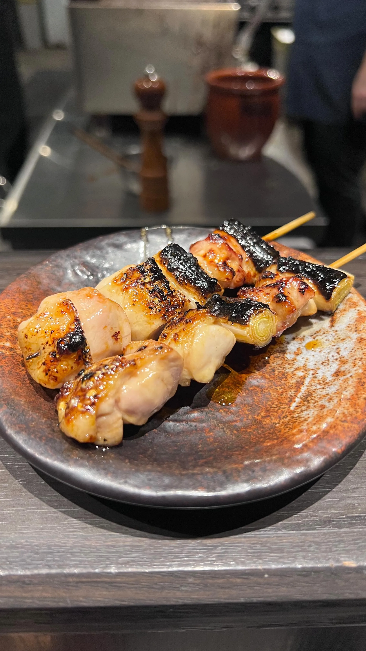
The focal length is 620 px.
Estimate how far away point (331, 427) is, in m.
0.23
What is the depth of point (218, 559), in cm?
22.4
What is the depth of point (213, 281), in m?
0.29
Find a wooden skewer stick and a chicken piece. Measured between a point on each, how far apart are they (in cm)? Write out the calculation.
Wooden skewer stick: pixel (289, 226), depth ≈ 34.0 cm
Chicken piece: pixel (118, 393), depth ≈ 23.5 cm
Gap across the image ≈ 11.5 cm
Depth gap = 34.0 - 23.5 = 10.5 cm
Distance = √(gap across the image² + depth gap²) = √(11.5² + 10.5²) = 15.6 cm
